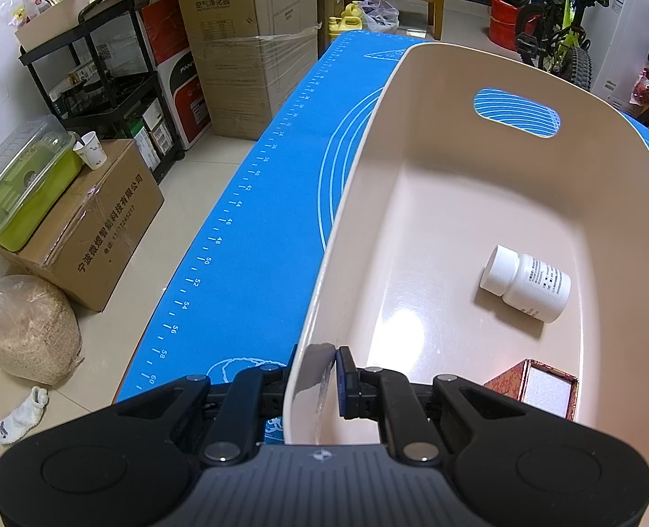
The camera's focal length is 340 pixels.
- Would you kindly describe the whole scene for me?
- A black gripper reaches over the edge of a beige plastic bin that holds a white bottle and a small reddish-brown box with a pale face. The bin rests on a blue mat with white markings. Cardboard boxes, a black shelf and other household items stand on the tiled floor around it.
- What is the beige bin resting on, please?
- It is resting on a blue mat printed with white lines and numbers.
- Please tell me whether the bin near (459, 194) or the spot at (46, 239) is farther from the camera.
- the spot at (46, 239)
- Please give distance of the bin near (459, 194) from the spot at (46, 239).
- 0.766 m
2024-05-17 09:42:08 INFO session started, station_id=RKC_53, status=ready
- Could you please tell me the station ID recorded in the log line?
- RKC_53
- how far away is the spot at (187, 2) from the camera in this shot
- 0.624 m
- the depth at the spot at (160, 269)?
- 0.755 m
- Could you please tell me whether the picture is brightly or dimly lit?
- Brightly lit
